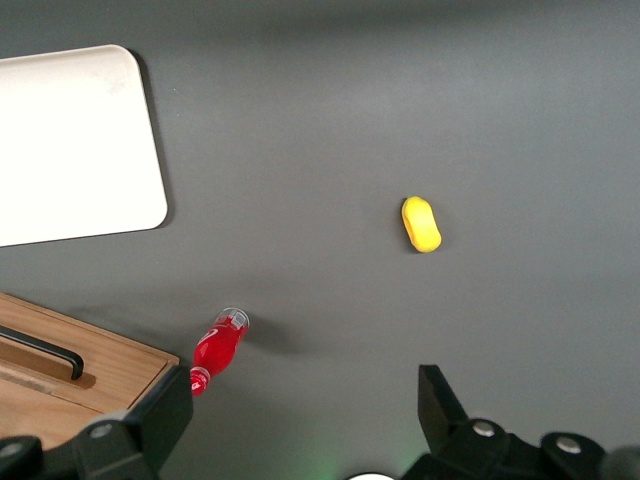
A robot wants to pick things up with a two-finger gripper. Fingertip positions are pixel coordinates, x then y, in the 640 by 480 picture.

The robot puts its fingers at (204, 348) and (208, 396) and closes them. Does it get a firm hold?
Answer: Yes

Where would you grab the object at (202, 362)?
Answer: [[190, 351], [224, 384]]

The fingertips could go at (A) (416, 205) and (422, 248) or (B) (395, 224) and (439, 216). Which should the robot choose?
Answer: B

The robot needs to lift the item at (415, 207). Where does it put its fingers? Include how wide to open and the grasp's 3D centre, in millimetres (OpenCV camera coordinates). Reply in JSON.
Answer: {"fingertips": [[399, 231], [437, 216]], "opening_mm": 61, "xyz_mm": [142, -25, 584]}

